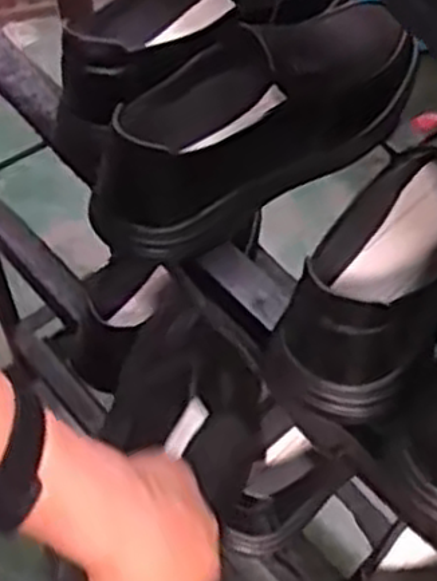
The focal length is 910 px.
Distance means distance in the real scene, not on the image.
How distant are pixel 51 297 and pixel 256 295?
421 mm

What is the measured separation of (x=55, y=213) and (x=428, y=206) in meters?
1.075

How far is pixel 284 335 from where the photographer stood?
519mm

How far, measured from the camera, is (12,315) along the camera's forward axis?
3.987ft

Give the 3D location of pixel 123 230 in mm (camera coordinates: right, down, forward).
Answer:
(-59, -38, 571)

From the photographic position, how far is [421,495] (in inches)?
18.20

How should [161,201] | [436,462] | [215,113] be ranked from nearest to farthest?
[436,462]
[161,201]
[215,113]

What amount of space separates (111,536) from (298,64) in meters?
0.299

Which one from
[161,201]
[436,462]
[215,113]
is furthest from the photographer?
[215,113]

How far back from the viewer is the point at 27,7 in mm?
1828

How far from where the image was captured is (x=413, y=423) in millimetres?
466

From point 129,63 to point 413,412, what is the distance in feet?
0.920

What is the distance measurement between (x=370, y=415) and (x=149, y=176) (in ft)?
0.626

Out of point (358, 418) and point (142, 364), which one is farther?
point (142, 364)

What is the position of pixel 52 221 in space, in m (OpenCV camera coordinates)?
(-0.284, -0.120, 1.577)

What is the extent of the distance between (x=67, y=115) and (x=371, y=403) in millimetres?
286

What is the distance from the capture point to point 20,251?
0.975m

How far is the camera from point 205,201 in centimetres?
56.8

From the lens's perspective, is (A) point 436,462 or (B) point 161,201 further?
(B) point 161,201

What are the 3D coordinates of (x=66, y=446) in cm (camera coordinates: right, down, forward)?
(-7.3, 7.5, 45.3)

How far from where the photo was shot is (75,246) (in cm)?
159.2

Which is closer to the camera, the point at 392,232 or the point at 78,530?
the point at 78,530

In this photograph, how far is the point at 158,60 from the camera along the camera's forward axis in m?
0.584
